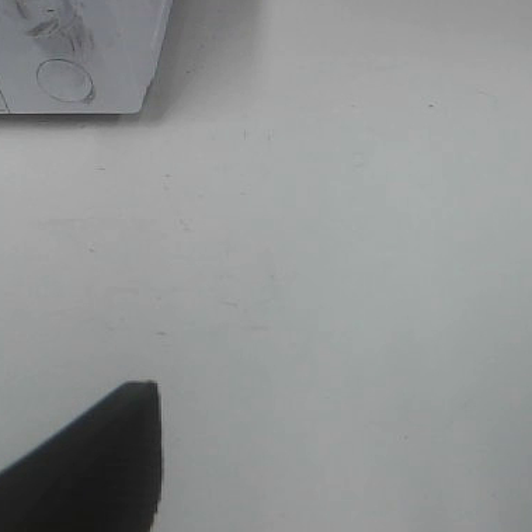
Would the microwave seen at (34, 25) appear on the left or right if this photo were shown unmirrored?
Left
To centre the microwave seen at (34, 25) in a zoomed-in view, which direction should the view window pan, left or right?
Left
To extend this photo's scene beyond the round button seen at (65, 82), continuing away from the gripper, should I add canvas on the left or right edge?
Left
